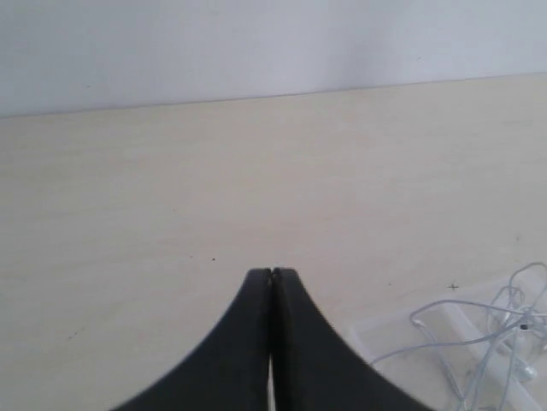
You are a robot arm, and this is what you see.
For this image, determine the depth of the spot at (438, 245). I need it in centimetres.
42.6 centimetres
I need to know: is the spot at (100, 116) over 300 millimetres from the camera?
yes
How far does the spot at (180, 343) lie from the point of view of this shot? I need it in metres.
0.330 metres
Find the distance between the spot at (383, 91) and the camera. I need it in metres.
0.700 metres
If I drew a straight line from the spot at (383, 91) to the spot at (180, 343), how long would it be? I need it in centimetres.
53.0 centimetres
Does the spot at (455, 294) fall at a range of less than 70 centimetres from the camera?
yes
